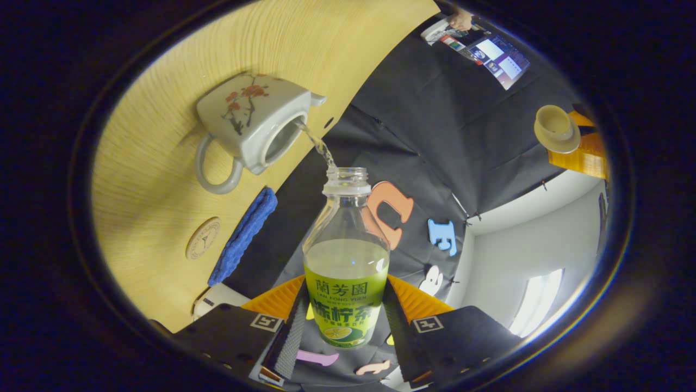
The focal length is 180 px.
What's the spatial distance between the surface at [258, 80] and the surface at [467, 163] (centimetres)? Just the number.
125.0
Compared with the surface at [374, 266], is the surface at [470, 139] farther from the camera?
yep
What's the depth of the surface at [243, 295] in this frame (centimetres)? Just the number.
45.1
